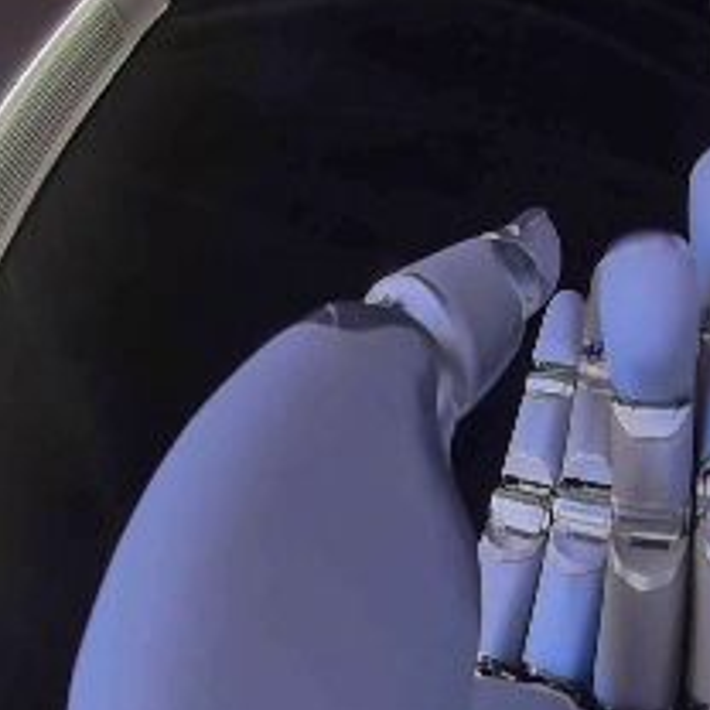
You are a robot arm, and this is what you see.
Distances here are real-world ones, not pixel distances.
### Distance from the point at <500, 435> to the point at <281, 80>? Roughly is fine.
approx. 31 in

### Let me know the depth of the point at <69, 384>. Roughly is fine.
approx. 34 in

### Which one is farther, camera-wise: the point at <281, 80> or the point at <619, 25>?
the point at <281, 80>

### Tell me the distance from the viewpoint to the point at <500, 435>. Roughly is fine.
approx. 23 in

